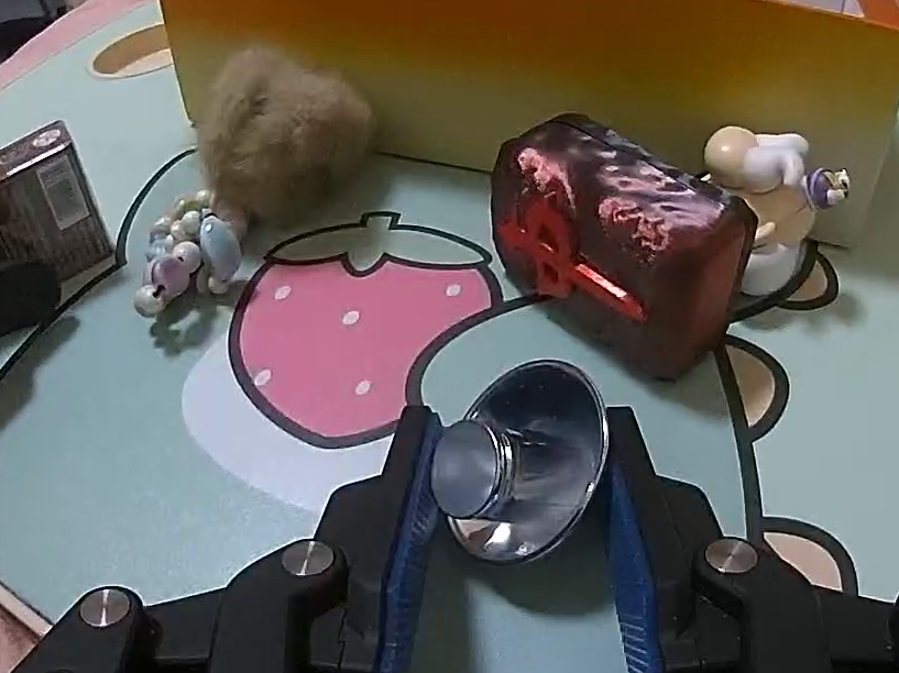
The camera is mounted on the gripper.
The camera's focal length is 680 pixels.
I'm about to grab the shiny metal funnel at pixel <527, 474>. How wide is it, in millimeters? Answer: 33 millimeters
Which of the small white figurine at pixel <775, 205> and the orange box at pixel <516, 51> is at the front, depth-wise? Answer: the small white figurine
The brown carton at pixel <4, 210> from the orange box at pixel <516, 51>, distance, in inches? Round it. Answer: 6 inches
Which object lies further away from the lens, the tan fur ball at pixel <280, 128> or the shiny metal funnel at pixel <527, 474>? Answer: the tan fur ball
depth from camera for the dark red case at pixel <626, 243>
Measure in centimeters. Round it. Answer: 13 centimeters
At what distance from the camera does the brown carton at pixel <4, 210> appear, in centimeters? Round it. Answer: 15 centimeters
